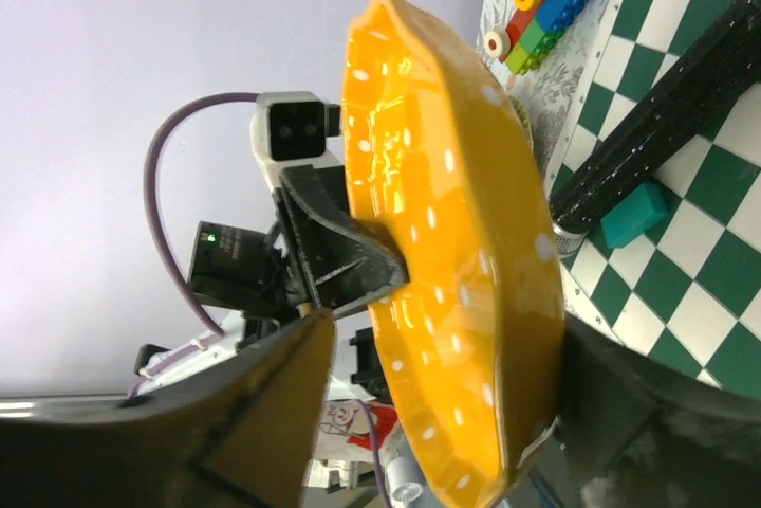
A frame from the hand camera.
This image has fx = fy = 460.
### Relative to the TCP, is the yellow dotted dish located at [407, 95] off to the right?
no

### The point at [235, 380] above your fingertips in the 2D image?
no

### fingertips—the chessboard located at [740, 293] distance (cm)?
19.4

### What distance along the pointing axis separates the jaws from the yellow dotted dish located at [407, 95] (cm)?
9.5

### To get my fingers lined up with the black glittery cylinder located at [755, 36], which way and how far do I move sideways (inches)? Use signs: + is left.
-6.0

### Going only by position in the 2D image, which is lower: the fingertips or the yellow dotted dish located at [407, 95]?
the fingertips

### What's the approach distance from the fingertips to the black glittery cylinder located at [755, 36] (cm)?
13.9

